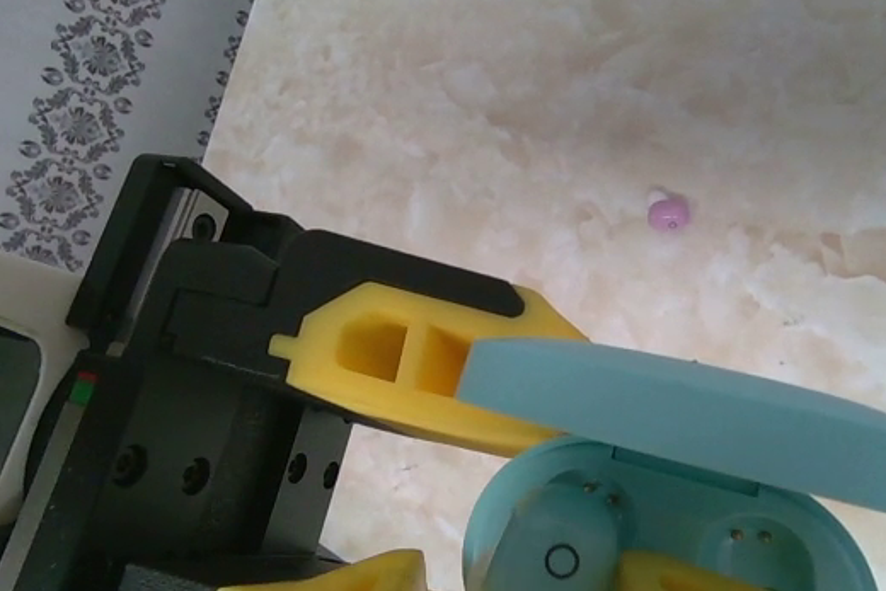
Which direction, as seen by the camera, would carry the empty socket at (757, 544) away from the pale blue earbud at (558, 552) rather than toward it: right or left?
[a] right
[b] left
[a]
Would sliding the empty socket at (757, 544) leftward in the image start closing the horizontal gap to the pale blue earbud at (558, 552)?
[a] no
[b] yes
[b]
